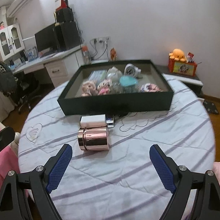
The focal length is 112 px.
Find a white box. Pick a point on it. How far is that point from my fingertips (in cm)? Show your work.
Where the fingertips would meet: at (111, 147), depth: about 12.9 cm
White box: at (92, 120), depth: about 21.5 cm
Forward = object depth - fingertip depth = 21.5 - 12.9 = 8.6 cm
Right of the fingertips: about -3.5 cm
Down from the fingertips: about -2.9 cm
Distance = sqrt(forward^2 + right^2 + down^2) = sqrt(8.6^2 + (-3.5)^2 + (-2.9)^2) = 9.7 cm
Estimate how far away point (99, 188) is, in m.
0.153
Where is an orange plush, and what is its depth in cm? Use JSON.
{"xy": [177, 54], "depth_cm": 90.1}
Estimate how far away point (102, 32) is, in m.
1.127
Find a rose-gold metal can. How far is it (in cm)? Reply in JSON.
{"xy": [94, 139], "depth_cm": 18.2}
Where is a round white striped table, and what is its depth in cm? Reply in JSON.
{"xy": [146, 154], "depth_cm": 18.3}
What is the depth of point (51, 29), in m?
1.034
